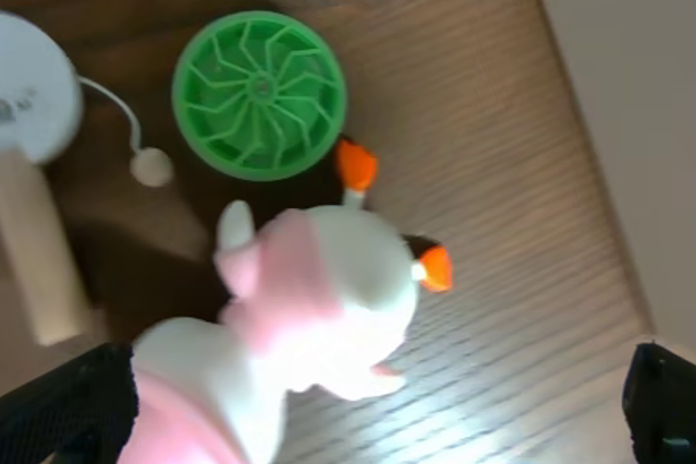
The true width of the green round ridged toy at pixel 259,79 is 2.0 inches.
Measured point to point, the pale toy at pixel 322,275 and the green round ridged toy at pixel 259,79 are 2.4 inches apart.
